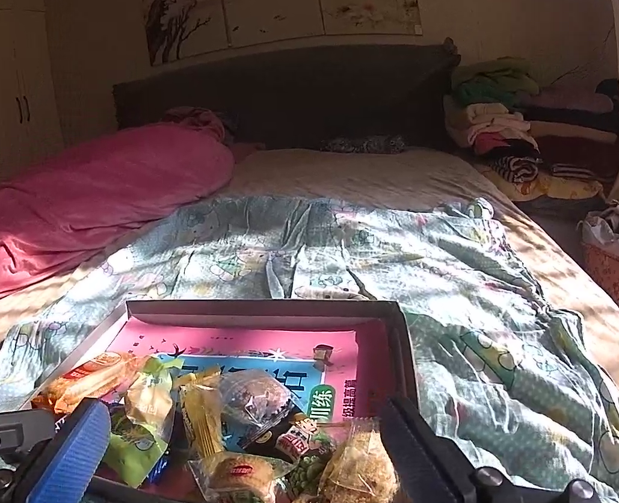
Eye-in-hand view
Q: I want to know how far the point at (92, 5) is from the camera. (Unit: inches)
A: Looks like 80.5 inches.
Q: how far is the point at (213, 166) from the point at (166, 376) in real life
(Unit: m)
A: The distance is about 0.964 metres.
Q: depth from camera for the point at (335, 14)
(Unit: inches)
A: It's 76.6 inches away.
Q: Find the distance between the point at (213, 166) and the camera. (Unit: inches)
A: Around 43.3 inches.
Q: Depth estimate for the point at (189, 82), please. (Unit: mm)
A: Its depth is about 2128 millimetres.
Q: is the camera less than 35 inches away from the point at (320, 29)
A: No
